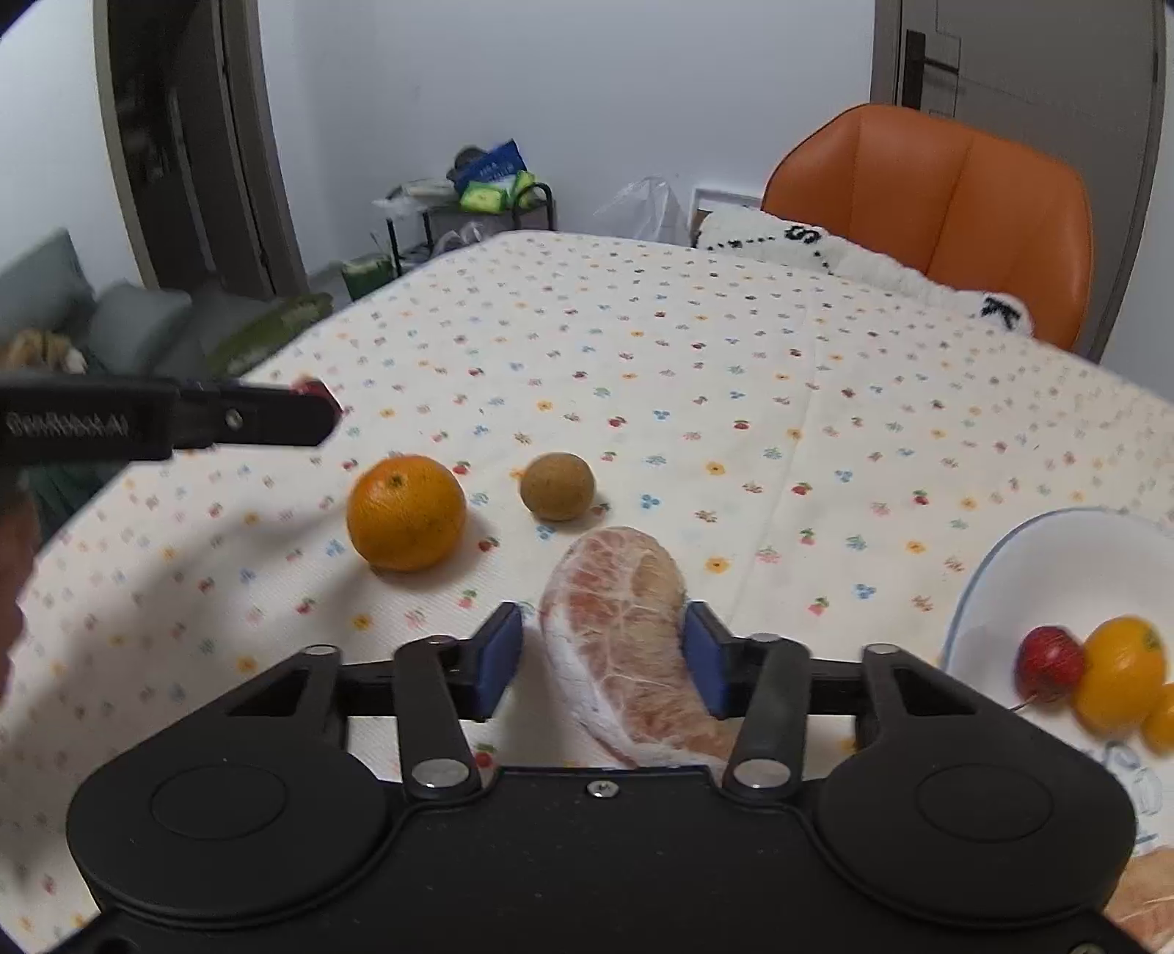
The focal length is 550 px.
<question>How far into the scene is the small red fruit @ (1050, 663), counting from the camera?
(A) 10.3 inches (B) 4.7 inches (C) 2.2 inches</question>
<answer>(B) 4.7 inches</answer>
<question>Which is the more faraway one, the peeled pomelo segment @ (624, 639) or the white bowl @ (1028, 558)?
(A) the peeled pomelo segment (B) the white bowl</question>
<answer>(B) the white bowl</answer>
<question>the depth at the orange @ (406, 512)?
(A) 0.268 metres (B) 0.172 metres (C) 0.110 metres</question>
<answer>(B) 0.172 metres</answer>
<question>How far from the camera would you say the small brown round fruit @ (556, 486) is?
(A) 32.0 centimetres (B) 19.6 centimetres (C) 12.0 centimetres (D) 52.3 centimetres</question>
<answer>(B) 19.6 centimetres</answer>
